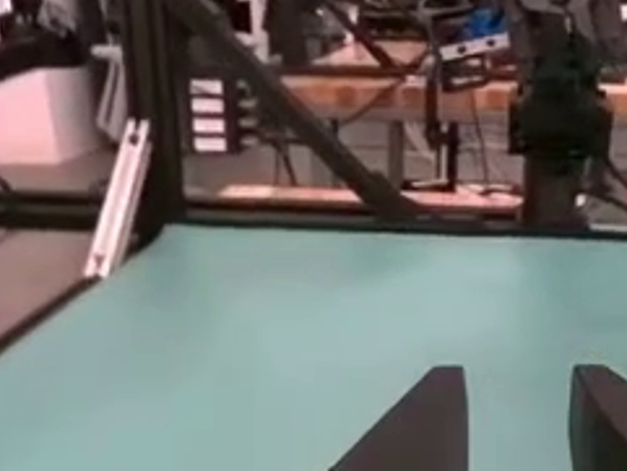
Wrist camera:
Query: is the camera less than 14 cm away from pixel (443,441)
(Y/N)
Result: Y.
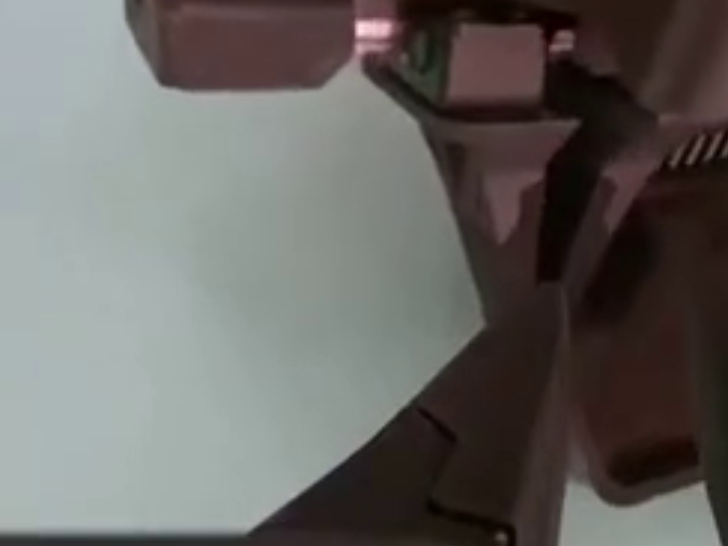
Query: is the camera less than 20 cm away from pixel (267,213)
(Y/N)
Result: N.
